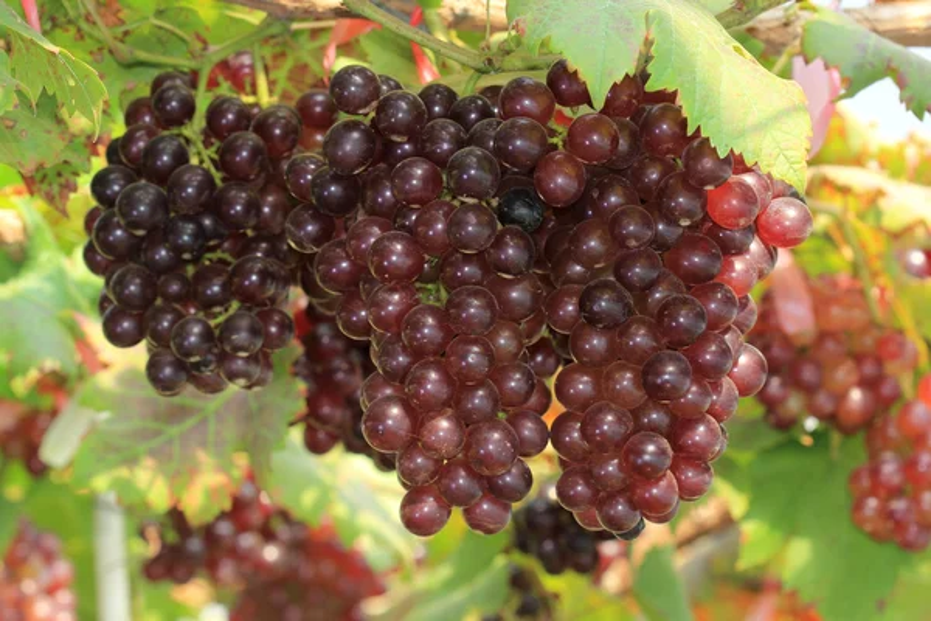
(1) What distance is the green leaf near (177,440) from the camera at (m)? Return JSON.
Solution: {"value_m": 0.81}
(2) In this photo, does the grape near (520,143) lie less than 1 m from the point the shot was taken from? Return JSON.
Solution: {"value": true}
(3) Compare the depth of the spot at pixel (515,106) and the spot at pixel (115,415). Which is farther? Return JSON.
Solution: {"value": "spot at pixel (115,415)"}
(4) Range to the spot at pixel (706,433) (m)? Return JSON.
Solution: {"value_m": 0.55}
(5) Depth reading at the spot at pixel (765,117) (m)? Return JSON.
Solution: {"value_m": 0.55}
